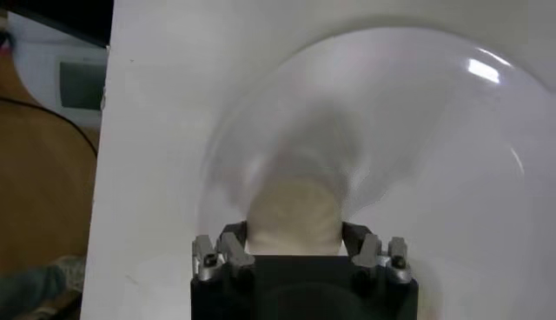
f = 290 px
From the camera, how far is pixel (248, 196)? A rough figure will do.
=> 25 centimetres
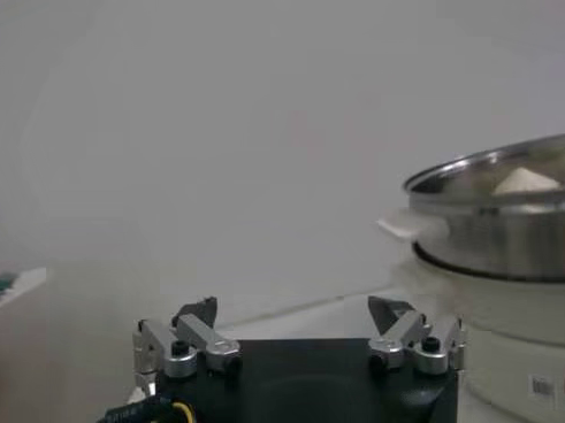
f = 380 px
From the camera, how far is pixel (401, 199)? A rough figure will do.
=> 68 centimetres
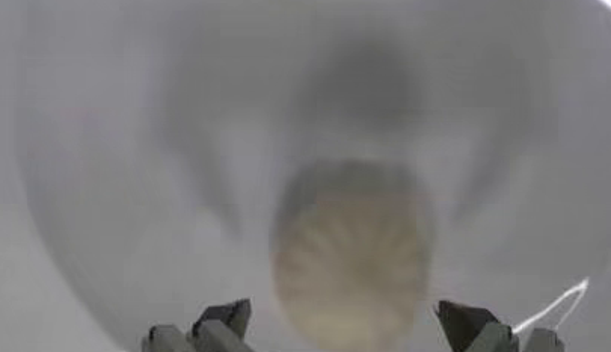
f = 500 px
From the camera, how far is the baozi at (352, 254)? A rough figure will do.
=> 26 centimetres
